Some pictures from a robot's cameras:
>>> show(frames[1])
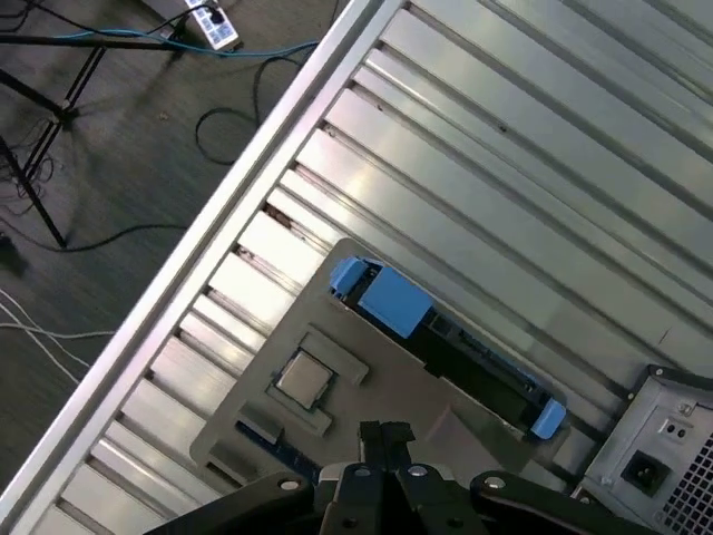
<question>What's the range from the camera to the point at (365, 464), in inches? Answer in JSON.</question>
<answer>{"result_in": 4.7}</answer>
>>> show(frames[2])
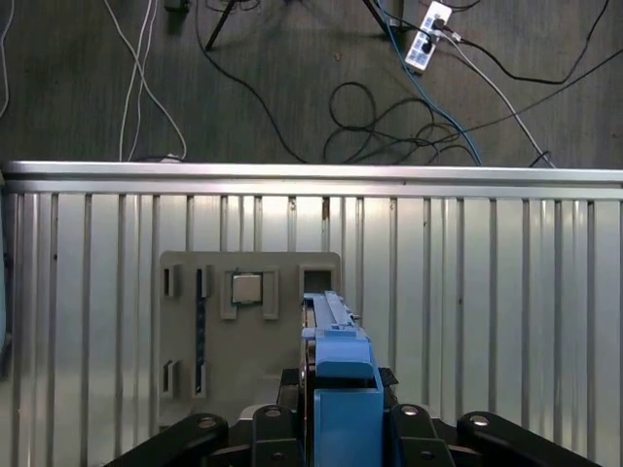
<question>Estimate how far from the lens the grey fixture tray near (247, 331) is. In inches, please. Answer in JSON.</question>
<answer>{"result_in": 17.4}</answer>
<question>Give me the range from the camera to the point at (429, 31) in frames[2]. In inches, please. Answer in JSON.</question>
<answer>{"result_in": 50.6}</answer>
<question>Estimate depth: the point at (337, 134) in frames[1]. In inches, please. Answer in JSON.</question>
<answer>{"result_in": 14.2}</answer>
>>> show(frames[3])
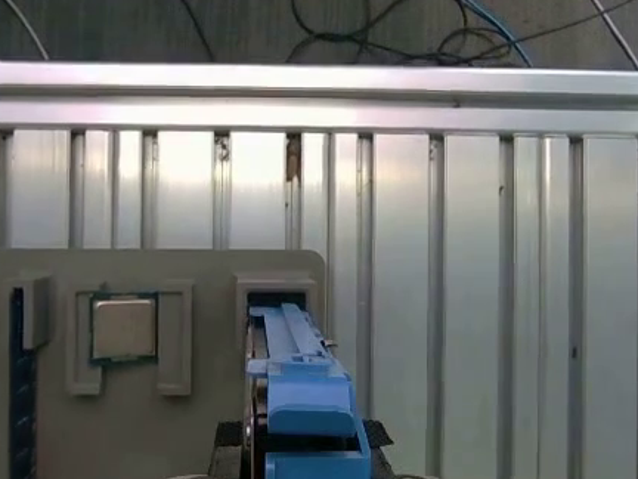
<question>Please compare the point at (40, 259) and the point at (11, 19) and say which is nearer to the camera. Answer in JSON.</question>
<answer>{"result": "point at (40, 259)"}</answer>
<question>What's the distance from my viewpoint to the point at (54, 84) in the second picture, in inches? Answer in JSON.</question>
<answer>{"result_in": 51.4}</answer>
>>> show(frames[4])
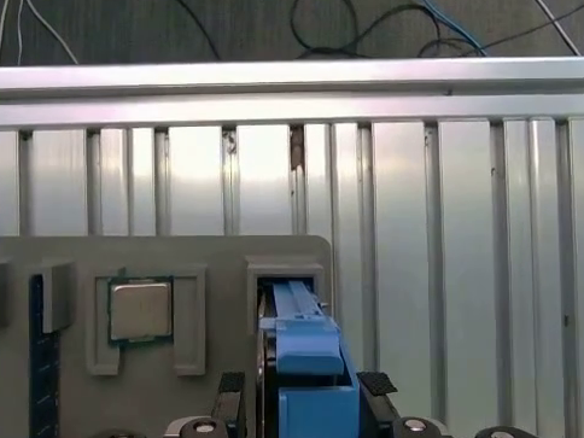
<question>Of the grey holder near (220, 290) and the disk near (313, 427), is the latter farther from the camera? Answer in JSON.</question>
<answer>{"result": false}</answer>
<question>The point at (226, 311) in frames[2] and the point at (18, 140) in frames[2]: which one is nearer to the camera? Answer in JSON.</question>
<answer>{"result": "point at (226, 311) in frames[2]"}</answer>
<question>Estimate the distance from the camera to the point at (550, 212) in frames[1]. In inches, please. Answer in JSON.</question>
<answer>{"result_in": 13.9}</answer>
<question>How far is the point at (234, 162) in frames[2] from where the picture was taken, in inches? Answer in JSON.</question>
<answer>{"result_in": 51.4}</answer>
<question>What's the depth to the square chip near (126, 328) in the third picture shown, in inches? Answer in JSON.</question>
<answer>{"result_in": 11.7}</answer>
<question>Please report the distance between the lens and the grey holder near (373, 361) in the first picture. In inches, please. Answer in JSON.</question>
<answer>{"result_in": 13.2}</answer>
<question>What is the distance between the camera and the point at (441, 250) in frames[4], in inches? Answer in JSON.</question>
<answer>{"result_in": 11.4}</answer>
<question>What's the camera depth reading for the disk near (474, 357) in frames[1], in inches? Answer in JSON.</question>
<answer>{"result_in": 7.6}</answer>
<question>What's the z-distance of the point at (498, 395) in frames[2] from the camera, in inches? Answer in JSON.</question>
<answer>{"result_in": 17.9}</answer>
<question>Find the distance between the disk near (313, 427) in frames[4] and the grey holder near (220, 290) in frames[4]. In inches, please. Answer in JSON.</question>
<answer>{"result_in": 6.1}</answer>
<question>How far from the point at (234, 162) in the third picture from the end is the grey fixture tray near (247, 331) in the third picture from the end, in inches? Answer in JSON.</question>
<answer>{"result_in": 37.5}</answer>
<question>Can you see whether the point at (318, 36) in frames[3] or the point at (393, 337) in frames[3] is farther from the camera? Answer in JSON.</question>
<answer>{"result": "point at (318, 36) in frames[3]"}</answer>
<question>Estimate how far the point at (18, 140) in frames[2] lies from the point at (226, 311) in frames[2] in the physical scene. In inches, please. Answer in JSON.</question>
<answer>{"result_in": 51.5}</answer>
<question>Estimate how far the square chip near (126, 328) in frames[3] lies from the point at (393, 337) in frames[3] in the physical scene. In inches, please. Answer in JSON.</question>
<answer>{"result_in": 5.7}</answer>
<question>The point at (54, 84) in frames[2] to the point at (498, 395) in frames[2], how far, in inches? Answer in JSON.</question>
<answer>{"result_in": 61.5}</answer>
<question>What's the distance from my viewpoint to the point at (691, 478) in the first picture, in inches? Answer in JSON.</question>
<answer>{"result_in": 10.9}</answer>
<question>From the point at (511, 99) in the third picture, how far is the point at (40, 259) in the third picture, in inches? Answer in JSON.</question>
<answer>{"result_in": 10.9}</answer>
